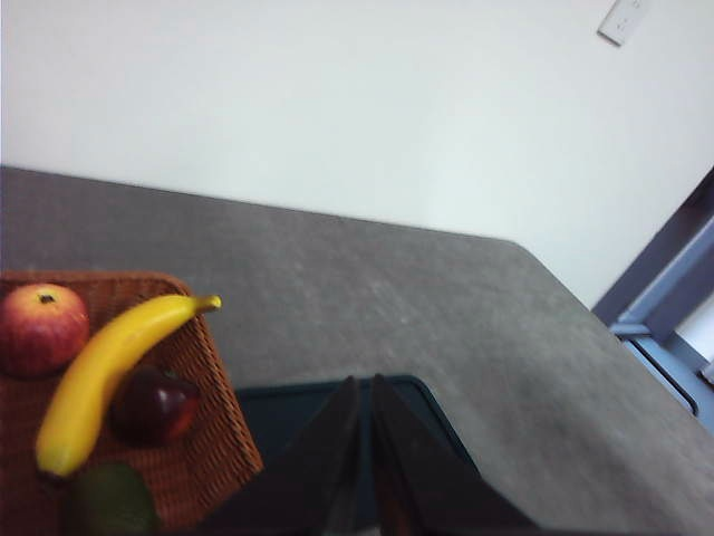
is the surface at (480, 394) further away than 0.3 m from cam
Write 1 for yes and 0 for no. 1
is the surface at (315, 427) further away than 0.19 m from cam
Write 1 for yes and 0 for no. 0
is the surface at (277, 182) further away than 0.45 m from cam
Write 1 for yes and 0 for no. 1
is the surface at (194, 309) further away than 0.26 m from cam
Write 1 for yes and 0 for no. 1
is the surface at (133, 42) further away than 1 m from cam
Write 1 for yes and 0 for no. 0
